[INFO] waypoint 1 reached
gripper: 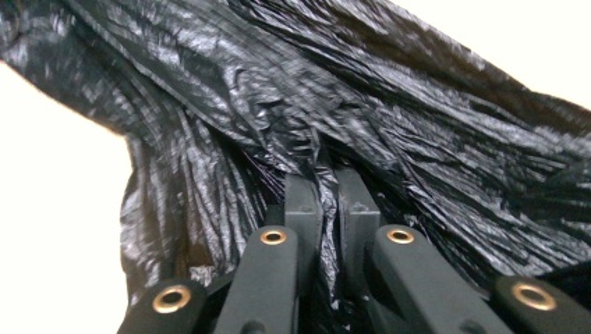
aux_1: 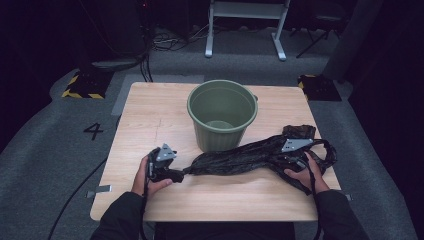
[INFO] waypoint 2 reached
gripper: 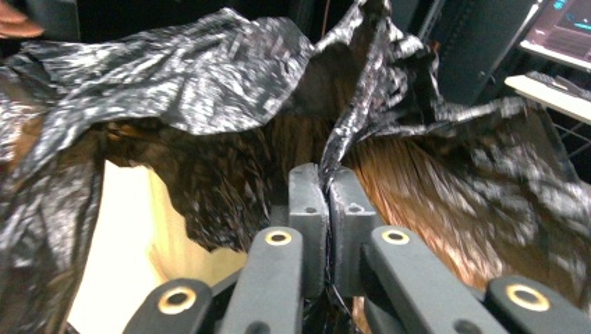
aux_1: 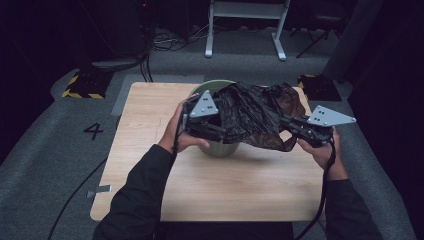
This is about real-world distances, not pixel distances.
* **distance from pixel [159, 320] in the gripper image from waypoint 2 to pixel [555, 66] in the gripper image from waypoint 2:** 1952 mm
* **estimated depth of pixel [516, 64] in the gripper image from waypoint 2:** 1551 mm
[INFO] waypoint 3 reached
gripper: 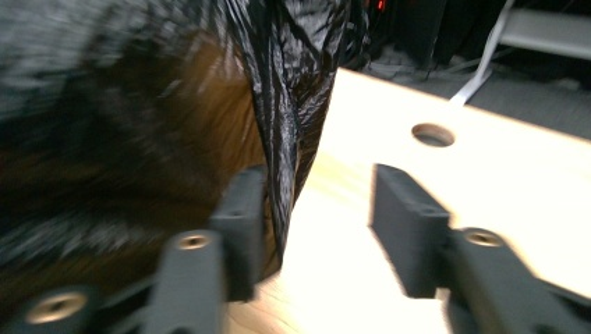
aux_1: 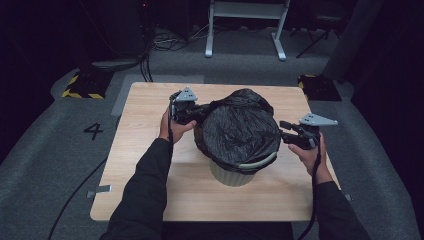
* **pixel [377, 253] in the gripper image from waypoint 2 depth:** 66 mm
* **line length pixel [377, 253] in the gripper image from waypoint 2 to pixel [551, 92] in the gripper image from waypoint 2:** 1586 mm
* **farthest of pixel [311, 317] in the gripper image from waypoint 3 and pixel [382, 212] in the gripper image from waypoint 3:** Pixel [311, 317] in the gripper image from waypoint 3
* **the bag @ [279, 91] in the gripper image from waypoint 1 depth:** 130 mm
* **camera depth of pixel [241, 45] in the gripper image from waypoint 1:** 150 mm
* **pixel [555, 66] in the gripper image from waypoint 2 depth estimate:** 1441 mm
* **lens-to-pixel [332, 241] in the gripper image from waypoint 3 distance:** 252 mm
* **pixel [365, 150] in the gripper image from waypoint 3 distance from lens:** 335 mm
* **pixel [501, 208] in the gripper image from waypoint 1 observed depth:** 105 mm
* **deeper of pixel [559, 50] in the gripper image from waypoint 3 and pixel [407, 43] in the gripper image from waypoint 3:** Pixel [407, 43] in the gripper image from waypoint 3
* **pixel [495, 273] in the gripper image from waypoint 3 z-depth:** 56 mm
